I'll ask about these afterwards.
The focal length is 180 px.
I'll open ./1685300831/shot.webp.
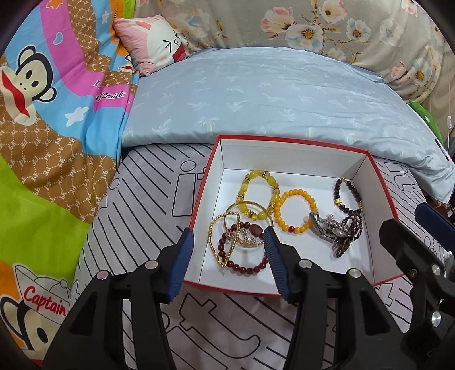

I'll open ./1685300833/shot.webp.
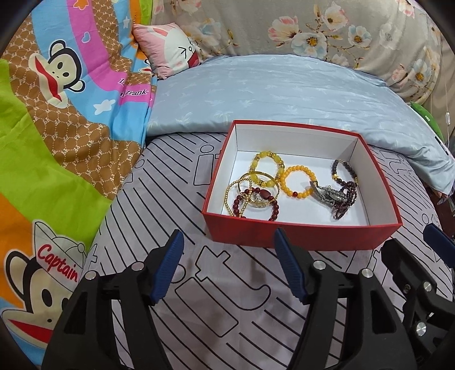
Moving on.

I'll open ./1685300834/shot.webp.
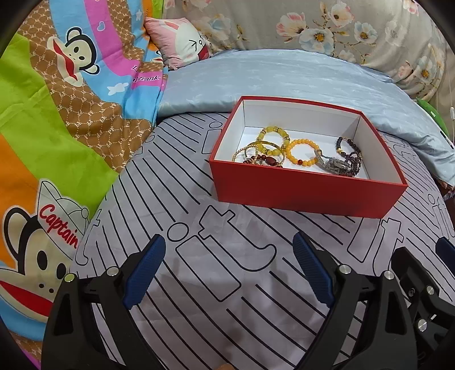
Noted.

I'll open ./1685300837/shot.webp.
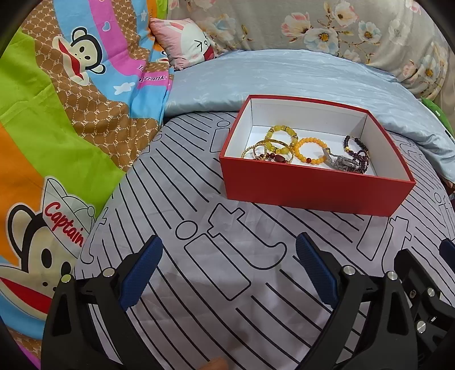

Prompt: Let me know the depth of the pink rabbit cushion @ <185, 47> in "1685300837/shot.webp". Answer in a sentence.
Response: The depth is 25.5 inches.

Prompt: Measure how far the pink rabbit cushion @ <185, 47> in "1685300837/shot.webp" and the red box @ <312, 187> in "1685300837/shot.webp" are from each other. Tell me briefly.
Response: 34.6 inches

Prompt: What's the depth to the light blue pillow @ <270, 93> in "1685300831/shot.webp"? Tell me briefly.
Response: Roughly 14.5 inches.

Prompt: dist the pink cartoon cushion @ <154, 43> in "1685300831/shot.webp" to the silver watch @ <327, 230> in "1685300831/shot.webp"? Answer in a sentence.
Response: It comes to 34.4 inches.

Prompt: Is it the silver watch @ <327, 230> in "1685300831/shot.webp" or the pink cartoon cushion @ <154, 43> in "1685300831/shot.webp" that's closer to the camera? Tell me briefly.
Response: Closer: the silver watch

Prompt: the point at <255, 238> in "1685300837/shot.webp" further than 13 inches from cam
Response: no

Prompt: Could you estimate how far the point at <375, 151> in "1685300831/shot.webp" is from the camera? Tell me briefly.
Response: Estimated at 10.2 inches.

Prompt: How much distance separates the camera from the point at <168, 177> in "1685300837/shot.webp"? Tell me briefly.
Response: 9.9 inches or so.

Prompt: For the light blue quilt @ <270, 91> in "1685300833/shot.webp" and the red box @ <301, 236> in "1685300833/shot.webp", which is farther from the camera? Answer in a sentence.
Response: The light blue quilt is farther.

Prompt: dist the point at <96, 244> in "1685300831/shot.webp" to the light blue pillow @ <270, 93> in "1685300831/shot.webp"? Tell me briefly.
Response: About 18.1 inches apart.

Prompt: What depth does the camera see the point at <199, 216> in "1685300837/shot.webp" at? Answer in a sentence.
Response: It's roughly 7.9 inches from the lens.

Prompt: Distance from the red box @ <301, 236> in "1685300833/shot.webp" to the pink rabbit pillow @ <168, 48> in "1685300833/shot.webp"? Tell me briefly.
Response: Close to 35.4 inches.

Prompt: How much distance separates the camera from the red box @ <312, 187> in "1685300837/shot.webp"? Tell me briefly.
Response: Roughly 6.3 inches.

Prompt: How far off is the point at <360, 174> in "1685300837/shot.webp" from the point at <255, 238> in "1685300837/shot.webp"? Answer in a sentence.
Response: I get 4.8 inches.

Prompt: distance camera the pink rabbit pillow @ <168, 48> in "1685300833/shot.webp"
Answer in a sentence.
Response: The pink rabbit pillow @ <168, 48> in "1685300833/shot.webp" sits about 23.9 inches away.

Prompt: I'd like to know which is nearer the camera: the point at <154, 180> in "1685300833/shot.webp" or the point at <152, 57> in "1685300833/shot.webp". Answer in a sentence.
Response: The point at <154, 180> in "1685300833/shot.webp" is in front.

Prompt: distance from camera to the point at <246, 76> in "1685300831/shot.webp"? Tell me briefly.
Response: Maybe 18.2 inches.

